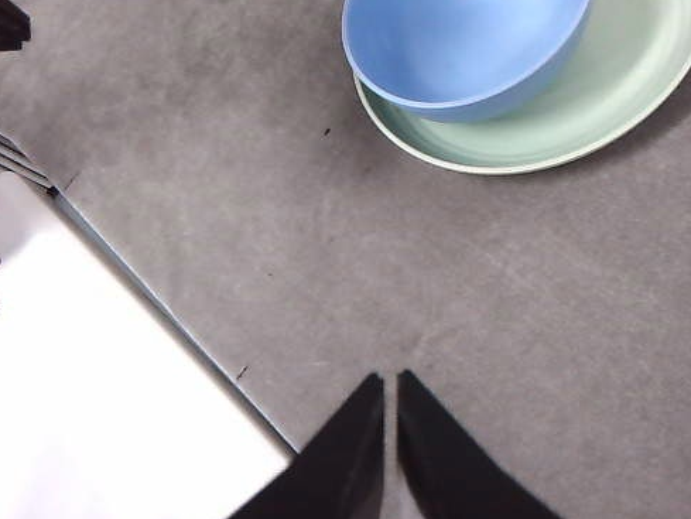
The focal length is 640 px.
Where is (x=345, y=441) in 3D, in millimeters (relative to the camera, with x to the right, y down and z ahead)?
(0, 27, 94)

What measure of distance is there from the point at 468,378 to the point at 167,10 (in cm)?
38.2

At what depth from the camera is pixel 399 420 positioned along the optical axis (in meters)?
0.108

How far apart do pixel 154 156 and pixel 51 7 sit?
0.228m

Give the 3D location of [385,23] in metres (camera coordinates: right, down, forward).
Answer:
(0.024, -0.141, 0.375)

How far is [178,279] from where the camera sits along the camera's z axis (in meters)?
0.421

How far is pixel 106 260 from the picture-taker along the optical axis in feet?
1.496

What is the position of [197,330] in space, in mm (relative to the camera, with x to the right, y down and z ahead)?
(-91, 43, 402)

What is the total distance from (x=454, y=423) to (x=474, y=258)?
0.822 feet

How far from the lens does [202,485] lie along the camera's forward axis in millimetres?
365

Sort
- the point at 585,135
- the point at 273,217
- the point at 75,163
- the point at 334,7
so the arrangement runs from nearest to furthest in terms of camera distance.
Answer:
1. the point at 585,135
2. the point at 273,217
3. the point at 334,7
4. the point at 75,163

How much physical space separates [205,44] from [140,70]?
0.195ft

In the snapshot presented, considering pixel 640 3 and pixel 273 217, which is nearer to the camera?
pixel 640 3

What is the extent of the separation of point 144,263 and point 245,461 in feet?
0.511

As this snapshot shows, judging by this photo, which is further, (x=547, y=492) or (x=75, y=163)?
(x=75, y=163)

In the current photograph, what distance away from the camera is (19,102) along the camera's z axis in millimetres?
557

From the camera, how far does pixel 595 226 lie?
317mm

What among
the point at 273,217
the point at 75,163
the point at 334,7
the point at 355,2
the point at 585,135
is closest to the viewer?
the point at 585,135

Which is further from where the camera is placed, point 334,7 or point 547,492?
point 334,7

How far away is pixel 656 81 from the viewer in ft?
1.049

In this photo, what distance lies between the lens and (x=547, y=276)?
32.0 cm

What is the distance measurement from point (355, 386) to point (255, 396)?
0.062 m

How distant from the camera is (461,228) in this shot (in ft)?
1.147
